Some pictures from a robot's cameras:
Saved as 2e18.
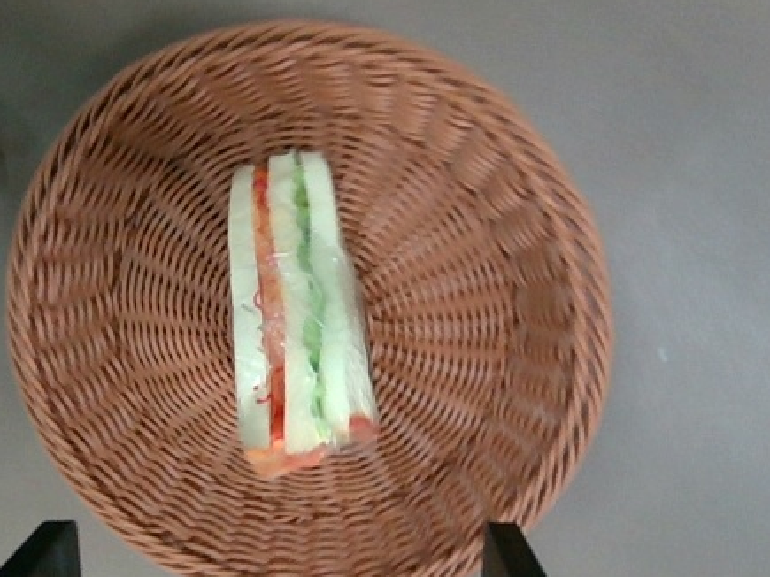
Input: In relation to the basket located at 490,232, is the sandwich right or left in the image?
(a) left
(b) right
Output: (a) left
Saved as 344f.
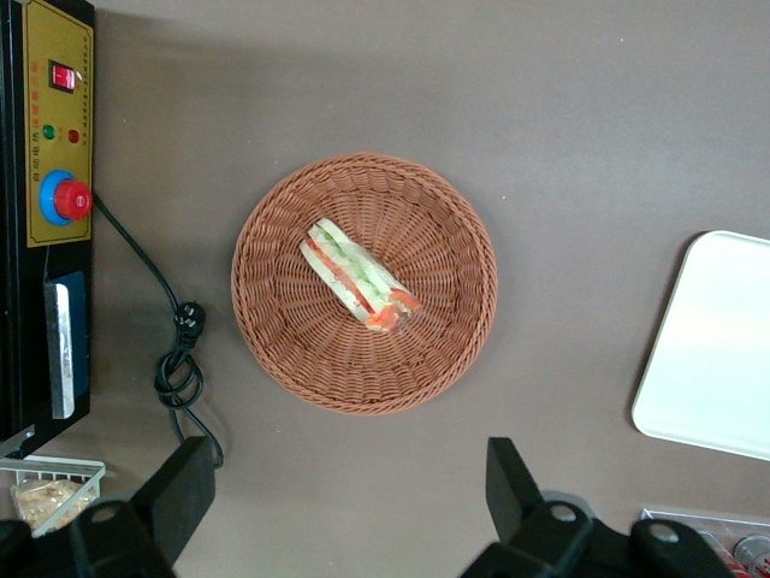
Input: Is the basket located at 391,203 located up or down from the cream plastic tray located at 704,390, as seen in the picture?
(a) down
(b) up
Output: (b) up
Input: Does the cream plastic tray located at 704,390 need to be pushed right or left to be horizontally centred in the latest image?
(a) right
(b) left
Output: (b) left
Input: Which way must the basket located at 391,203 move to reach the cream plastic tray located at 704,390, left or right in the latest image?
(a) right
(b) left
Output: (a) right
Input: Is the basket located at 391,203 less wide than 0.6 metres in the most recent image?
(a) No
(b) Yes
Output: (b) Yes
